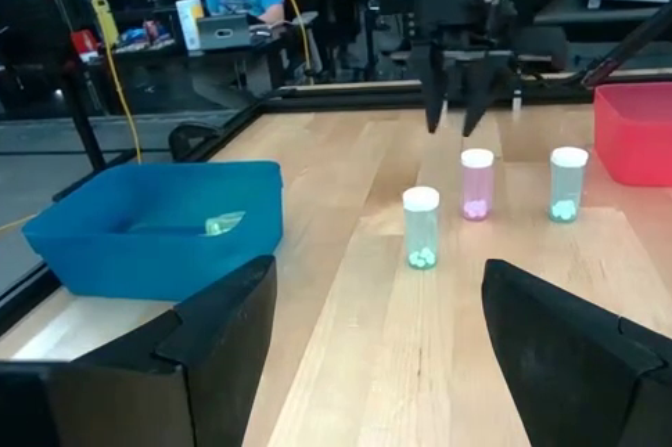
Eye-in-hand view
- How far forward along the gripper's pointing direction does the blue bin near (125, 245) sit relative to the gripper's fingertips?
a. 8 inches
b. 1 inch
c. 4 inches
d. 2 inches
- a. 8 inches
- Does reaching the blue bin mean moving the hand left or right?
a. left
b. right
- a. left
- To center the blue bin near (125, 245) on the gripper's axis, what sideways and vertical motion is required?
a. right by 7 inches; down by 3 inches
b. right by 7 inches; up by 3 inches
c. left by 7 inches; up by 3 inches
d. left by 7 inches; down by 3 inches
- d. left by 7 inches; down by 3 inches
